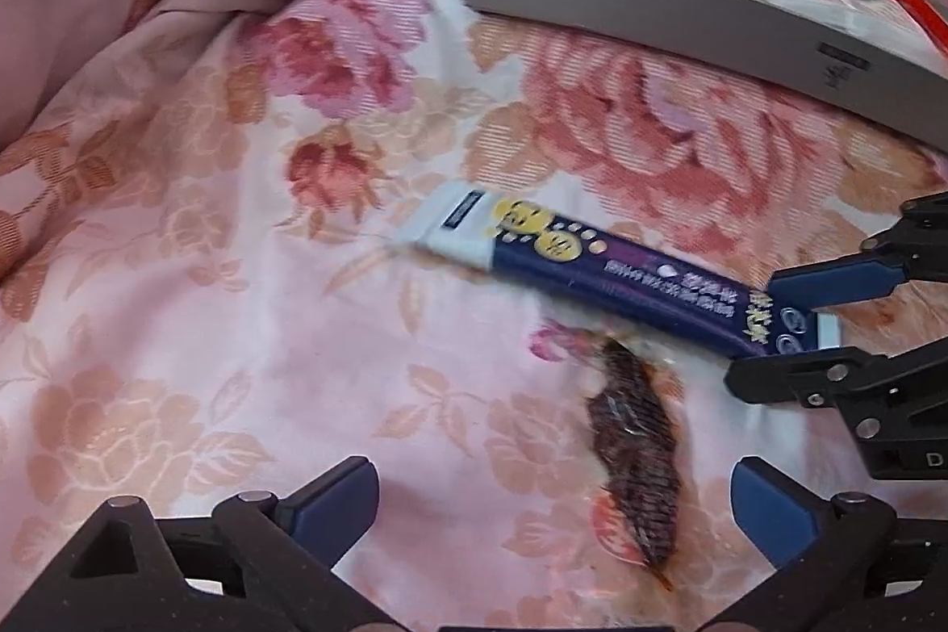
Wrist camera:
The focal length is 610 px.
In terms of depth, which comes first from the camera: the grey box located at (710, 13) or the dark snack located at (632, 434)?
the dark snack
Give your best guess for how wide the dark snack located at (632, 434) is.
23mm
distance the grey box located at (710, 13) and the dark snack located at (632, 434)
166mm
